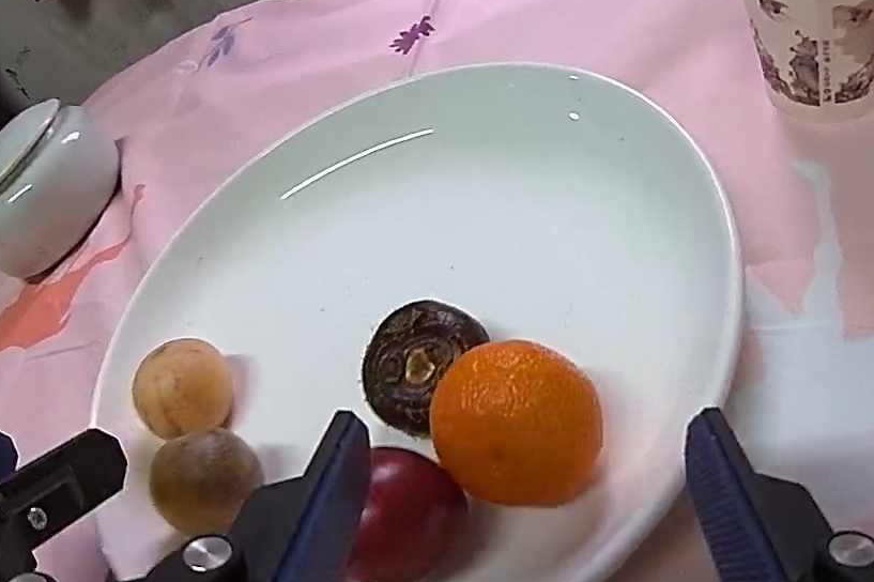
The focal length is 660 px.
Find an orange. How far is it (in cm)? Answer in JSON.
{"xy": [514, 415], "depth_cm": 15.5}
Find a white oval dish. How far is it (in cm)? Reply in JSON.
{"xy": [549, 202], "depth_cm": 25.4}
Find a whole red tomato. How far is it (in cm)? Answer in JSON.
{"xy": [418, 511], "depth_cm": 15.3}
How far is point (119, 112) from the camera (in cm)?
48.7
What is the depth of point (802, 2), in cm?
19.8
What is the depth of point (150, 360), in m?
0.220
